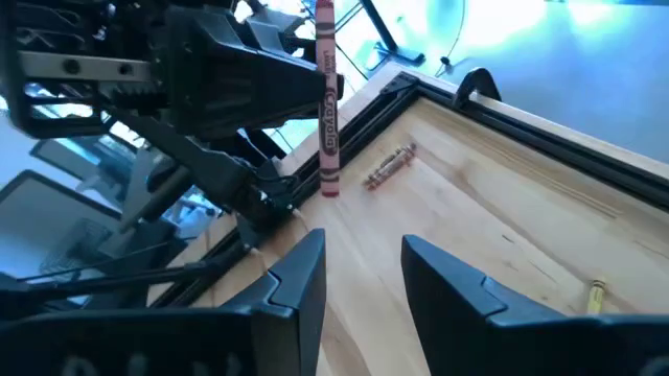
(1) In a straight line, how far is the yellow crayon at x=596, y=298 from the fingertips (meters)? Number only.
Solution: 0.294
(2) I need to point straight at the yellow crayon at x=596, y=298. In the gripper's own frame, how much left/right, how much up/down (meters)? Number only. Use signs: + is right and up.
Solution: (0.214, -0.139)
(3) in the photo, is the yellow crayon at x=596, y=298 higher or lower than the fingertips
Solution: lower
